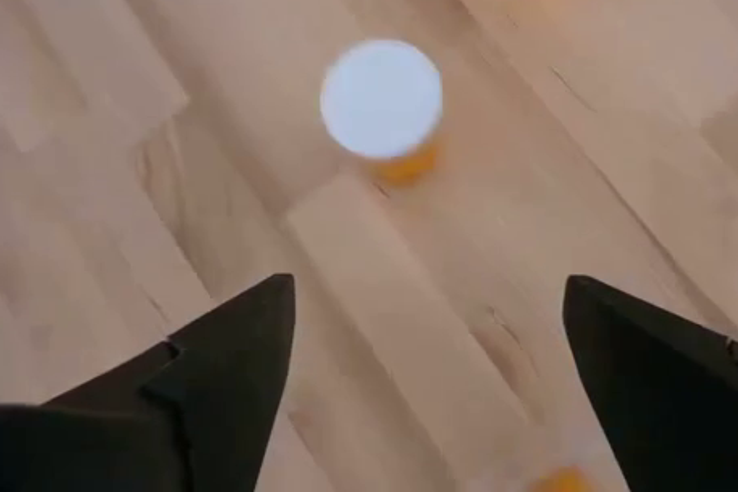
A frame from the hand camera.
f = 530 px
Q: Judging by the image, how wide do you think the white cap at (381, 86) is? (in centimetres)
A: 4.3 centimeters
